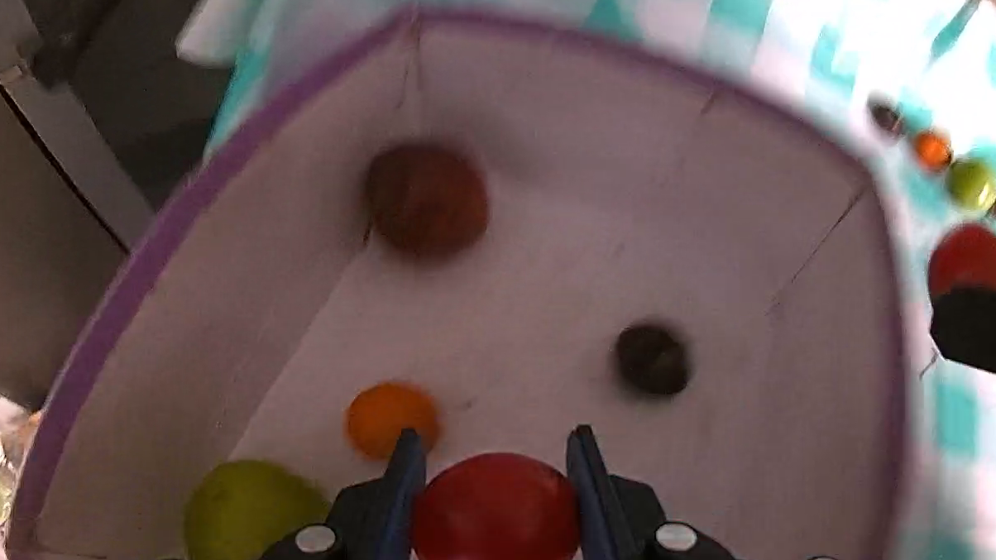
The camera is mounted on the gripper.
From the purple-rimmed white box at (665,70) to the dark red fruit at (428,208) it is 13.1 cm.
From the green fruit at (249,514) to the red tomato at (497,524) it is 12.8 cm.
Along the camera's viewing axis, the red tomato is 9.3 cm out.
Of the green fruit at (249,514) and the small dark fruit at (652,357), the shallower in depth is the green fruit.
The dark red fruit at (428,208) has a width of 6.5 cm.
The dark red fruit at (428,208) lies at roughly 23.8 cm from the camera.
